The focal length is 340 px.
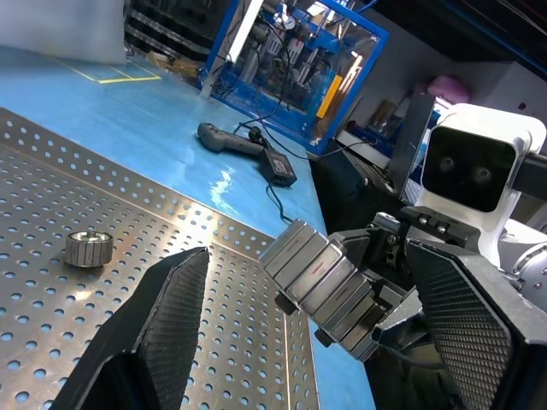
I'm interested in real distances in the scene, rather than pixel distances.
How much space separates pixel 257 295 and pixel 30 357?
20.5 centimetres

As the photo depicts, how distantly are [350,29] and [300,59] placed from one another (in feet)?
0.644

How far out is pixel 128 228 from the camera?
348 millimetres

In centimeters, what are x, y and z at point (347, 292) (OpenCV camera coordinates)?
(3.1, 3.6, 14.1)

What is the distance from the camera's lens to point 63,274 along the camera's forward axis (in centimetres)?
26.3

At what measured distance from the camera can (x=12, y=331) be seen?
0.683 ft

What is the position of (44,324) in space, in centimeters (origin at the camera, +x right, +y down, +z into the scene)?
(-15.3, 7.8, 22.2)

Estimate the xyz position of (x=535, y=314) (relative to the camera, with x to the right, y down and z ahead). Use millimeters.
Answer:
(50, 21, 64)

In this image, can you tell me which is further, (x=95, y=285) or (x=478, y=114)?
(x=95, y=285)

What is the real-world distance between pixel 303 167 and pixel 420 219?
2.605 ft

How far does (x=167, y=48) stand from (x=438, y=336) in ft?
4.794

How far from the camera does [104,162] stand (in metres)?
0.371

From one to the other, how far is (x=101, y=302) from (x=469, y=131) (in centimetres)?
27.2

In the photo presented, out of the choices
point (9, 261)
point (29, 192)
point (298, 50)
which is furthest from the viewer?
point (298, 50)

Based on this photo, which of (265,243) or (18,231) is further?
(265,243)

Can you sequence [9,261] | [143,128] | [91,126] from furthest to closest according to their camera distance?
[143,128]
[91,126]
[9,261]

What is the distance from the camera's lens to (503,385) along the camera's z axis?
64mm

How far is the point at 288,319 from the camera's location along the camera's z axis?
34.1cm

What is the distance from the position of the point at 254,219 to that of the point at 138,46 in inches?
44.70

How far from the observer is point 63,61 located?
0.711 m

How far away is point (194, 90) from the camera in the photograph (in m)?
1.111

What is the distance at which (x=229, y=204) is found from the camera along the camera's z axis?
20.58 inches

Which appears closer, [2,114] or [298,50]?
[2,114]
